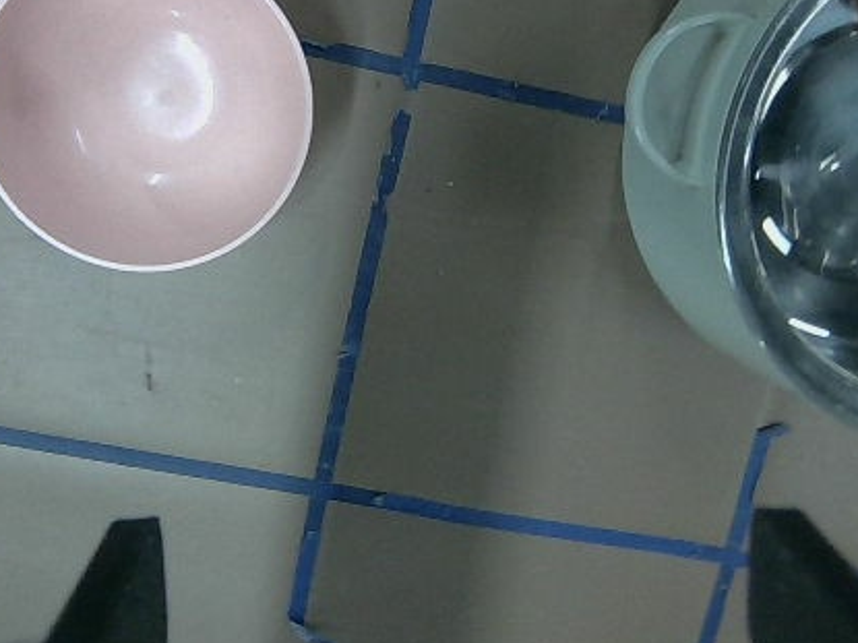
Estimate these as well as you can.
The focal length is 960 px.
**What's the offset between my fingertips and the round pink bowl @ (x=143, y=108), per axis of my own frame in centimeters?**
Estimate: 13.1 cm to the left, 6.7 cm up and 33.7 cm forward.

